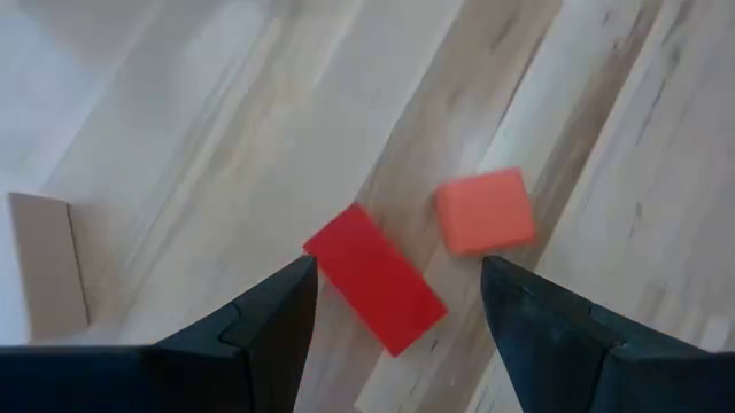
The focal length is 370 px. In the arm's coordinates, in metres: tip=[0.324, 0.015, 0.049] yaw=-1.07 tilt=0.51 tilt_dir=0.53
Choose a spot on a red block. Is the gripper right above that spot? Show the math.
Red block: pixel (373, 279)
Going straight down, the gripper lands at: (397, 273)
Gap right in the image ~ -0.010 m
Gap up in the image ~ -0.002 m
Image right, in the arm's axes = (cos(yaw), sin(yaw)) = (cos(-1.07), sin(-1.07)) = (0.480, -0.877)
Image up, in the arm's axes = (-sin(yaw), cos(yaw)) = (0.877, 0.480)
Move = gap right * image right + gap up * image up = -0.010 * (0.480, -0.877) + (-0.002) * (0.877, 0.480) = (-0.007, 0.008) m
Target = tip + move = (0.324, 0.015) + (-0.007, 0.008) = (0.317, 0.023) m
Distance to move = sqrt((-0.007)**2 + 0.008**2) = 0.011 m
Lined up (within 0.02 m)? 0.011 < 0.02, so yes
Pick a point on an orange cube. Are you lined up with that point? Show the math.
Orange cube: pixel (485, 211)
Going straight down, the gripper lands at: (397, 273)
Gap right in the image ~ 0.034 m
Gap up in the image ~ 0.024 m
Image right, in the arm's axes = (cos(yaw), sin(yaw)) = (cos(-1.07), sin(-1.07)) = (0.480, -0.877)
Image up, in the arm's axes = (-sin(yaw), cos(yaw)) = (0.877, 0.480)
Move = gap right * image right + gap up * image up = 0.034 * (0.480, -0.877) + 0.024 * (0.877, 0.480) = (0.037, -0.018) m
Target = tip + move = (0.324, 0.015) + (0.037, -0.018) = (0.361, -0.003) m
Distance to move = sqrt(0.037**2 + (-0.018)**2) = 0.041 m
Lined up (within 0.02 m)? 0.041 >= 0.02, so no
